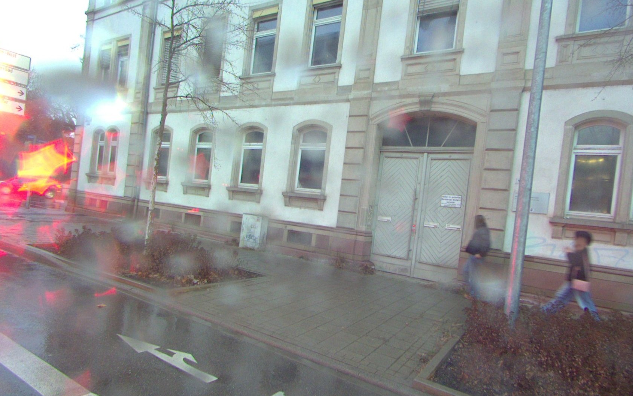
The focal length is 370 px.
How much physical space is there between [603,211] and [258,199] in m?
8.88

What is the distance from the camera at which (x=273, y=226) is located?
11.4 meters

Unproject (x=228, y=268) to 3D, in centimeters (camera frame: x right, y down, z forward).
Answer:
(-181, 140, 754)

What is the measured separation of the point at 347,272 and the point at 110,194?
12.2m

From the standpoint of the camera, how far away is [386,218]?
997cm

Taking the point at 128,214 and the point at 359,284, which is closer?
the point at 359,284

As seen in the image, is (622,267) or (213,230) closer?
(622,267)

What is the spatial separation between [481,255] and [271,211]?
6.43m

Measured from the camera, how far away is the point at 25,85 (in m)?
14.4

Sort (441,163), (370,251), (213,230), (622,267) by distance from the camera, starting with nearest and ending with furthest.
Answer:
1. (622,267)
2. (441,163)
3. (370,251)
4. (213,230)

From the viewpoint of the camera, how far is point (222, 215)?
12678 millimetres

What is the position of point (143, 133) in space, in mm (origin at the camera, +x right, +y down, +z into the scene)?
(-7090, -2527, 15401)

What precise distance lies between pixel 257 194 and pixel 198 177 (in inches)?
125

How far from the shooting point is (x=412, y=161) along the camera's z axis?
32.0 ft

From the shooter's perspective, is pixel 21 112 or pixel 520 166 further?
pixel 21 112

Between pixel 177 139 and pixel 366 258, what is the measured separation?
889cm

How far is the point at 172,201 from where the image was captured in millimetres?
14253

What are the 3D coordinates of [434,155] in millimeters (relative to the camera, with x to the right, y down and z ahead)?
(3019, -1025, 9466)

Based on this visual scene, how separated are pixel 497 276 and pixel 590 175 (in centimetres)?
268

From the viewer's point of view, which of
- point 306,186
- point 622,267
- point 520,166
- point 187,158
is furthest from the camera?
point 187,158

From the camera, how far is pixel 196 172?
14.0 m

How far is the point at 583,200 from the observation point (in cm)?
748

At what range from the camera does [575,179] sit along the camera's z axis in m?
7.61
